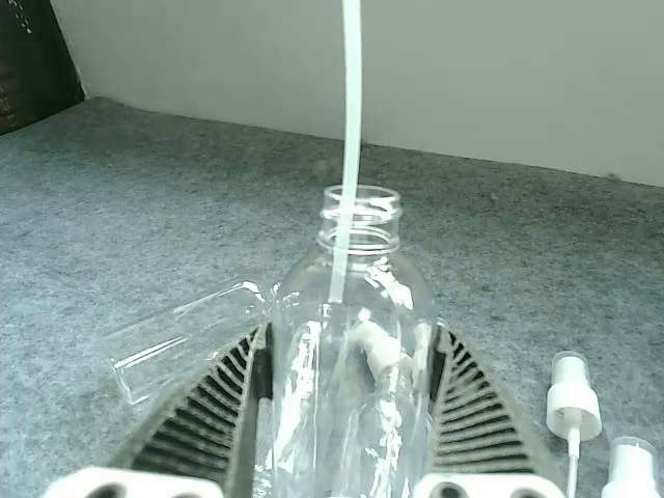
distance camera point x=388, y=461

11.6 cm

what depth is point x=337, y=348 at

10.5 cm

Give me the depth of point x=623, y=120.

38.6 cm

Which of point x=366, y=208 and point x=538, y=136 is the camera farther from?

point x=538, y=136

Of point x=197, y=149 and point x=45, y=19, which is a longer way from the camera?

point x=45, y=19

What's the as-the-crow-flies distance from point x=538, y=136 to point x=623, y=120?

6.6 cm

